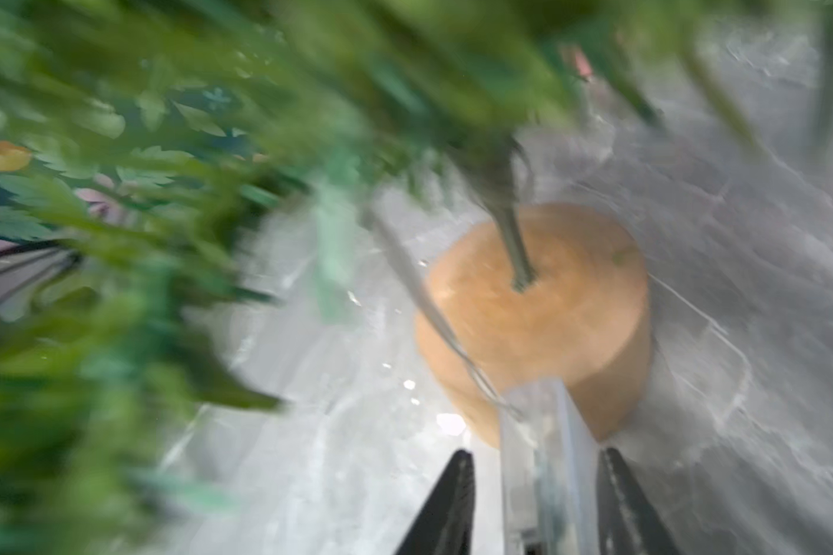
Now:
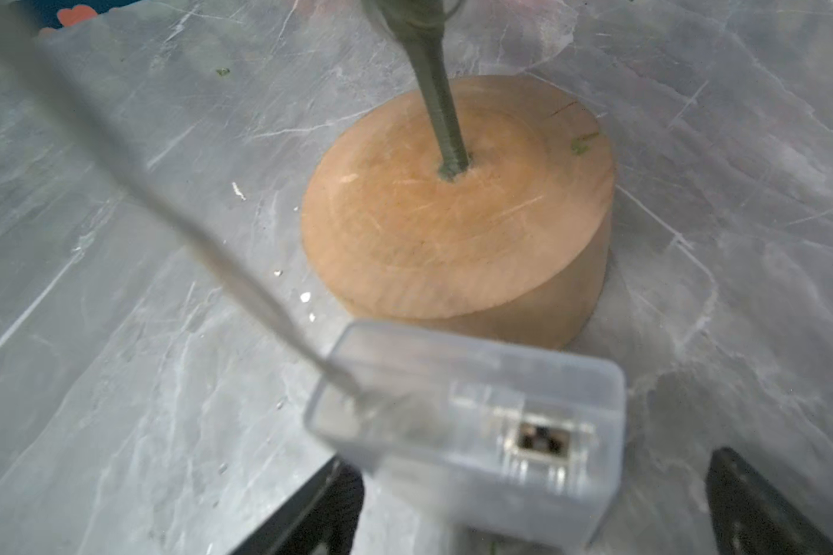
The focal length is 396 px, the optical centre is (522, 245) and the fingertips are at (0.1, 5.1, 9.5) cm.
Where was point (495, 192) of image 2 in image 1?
[555, 300]
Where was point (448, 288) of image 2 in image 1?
[525, 378]
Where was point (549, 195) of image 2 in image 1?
[597, 301]
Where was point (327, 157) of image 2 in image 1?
[429, 276]
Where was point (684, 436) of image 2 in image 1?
[727, 504]
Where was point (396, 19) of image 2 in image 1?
[489, 203]
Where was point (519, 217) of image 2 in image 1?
[575, 319]
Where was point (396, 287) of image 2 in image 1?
[486, 378]
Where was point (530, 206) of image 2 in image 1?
[582, 310]
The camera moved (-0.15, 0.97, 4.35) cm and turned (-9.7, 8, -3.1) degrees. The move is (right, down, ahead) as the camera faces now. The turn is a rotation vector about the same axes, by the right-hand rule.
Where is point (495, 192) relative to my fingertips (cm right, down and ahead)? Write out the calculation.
Same point in image 1: (555, 300)
Lens distortion: small, but non-square pixels can throw off triangulation
Depth by eye: about 13.2 cm
Right of the camera: about -0.9 cm
Down from the camera: about -1.6 cm
From the fingertips = (right, down, depth) - fingertips = (-0.9, -1.6, 13.2) - (0.1, 5.1, 9.5) = (-1.0, -6.7, 3.7) cm
Is that point where the fingertips would close? no
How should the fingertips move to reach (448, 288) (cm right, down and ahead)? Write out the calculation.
Same point in image 1: (525, 378)
Lens distortion: small, but non-square pixels can throw off triangulation
Depth by eye: about 11.3 cm
Right of the camera = (x - centre x) * depth / focal length = (448 - 522) * 11.3 / 396 = -2.1 cm
Down from the camera = (y - centre y) * depth / focal length = (288 - 245) * 11.3 / 396 = 1.2 cm
From the fingertips = (right, down, depth) - fingertips = (-2.1, 1.2, 11.3) - (0.1, 5.1, 9.5) = (-2.2, -3.9, 1.8) cm
Is that point where the fingertips would close? no
